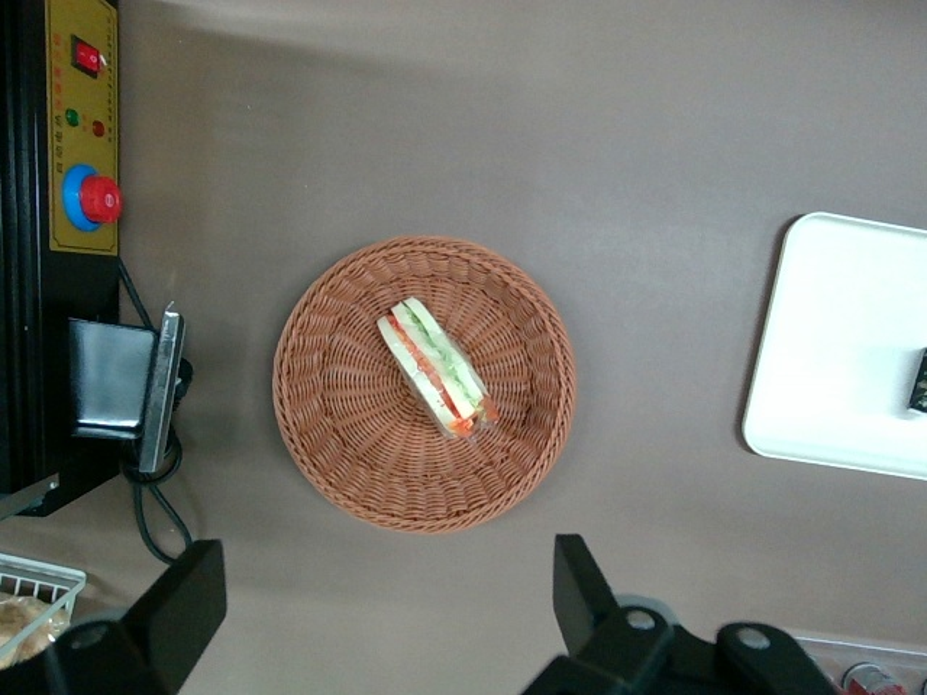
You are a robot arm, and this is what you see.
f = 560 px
Hey, how wide's the basket? Tell me briefly. About 11.4 in across.
